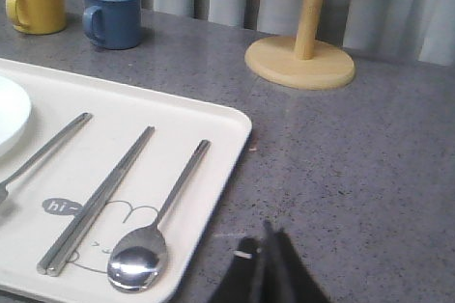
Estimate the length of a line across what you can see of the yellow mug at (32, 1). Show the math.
Real span ≈ 7.1 cm
Edge pixels: (5, 2), (62, 0)
Span in the image = √((62 − 5)² + (2 − 0)²) = 57 px
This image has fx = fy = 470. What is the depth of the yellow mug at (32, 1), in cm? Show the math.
Distance = focal length × real span ÷ span in the image = 470 × 7.1 ÷ 57 = 58.5 cm
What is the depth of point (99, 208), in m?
0.367
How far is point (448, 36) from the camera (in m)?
0.674
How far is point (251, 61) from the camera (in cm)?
61.1
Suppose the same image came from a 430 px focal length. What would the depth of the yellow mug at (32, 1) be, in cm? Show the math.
Distance = focal length × real span ÷ span in the image = 430 × 7.1 ÷ 57 = 53.6 cm
